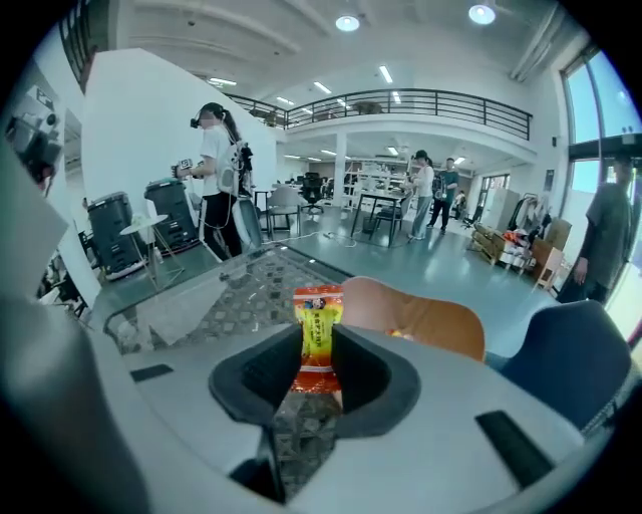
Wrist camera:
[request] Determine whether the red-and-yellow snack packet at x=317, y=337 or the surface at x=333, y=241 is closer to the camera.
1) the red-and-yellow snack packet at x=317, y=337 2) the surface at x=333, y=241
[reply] 1
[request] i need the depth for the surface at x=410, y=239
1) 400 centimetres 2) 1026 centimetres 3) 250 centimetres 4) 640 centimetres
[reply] 3
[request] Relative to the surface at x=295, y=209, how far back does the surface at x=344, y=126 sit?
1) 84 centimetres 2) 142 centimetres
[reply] 2
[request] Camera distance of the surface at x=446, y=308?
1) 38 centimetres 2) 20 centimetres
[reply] 2
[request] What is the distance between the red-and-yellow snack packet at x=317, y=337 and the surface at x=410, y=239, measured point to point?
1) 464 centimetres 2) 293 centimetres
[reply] 2
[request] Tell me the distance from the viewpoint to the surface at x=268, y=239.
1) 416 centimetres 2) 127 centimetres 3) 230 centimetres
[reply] 3
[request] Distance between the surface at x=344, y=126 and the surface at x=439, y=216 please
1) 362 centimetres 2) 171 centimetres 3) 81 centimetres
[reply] 1
